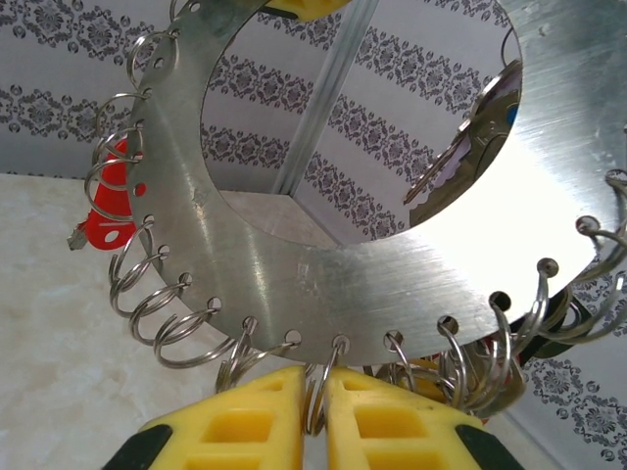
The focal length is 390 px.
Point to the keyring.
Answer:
(294, 284)

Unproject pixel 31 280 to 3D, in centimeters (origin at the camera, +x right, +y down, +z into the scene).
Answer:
(-29.3, 4.3, 39.6)

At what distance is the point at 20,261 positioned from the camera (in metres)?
0.41

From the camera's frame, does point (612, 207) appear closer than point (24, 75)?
Yes

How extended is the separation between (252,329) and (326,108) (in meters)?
0.79

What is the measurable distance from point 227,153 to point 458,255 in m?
0.75

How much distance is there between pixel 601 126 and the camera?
0.08 metres

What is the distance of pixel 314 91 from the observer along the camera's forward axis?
2.650 feet

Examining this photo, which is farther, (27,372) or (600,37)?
(27,372)

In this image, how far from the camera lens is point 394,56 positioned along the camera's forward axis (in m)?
0.71

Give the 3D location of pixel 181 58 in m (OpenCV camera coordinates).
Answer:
(-0.041, -0.057, 0.120)

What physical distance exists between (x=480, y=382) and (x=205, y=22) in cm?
12.8

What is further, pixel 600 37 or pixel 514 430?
pixel 514 430

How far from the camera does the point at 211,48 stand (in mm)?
119

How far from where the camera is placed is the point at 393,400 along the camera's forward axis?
72 mm

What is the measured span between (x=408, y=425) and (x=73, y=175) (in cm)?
72.0

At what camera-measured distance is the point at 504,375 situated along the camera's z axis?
3.09 inches

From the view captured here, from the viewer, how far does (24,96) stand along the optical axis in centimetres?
53.9
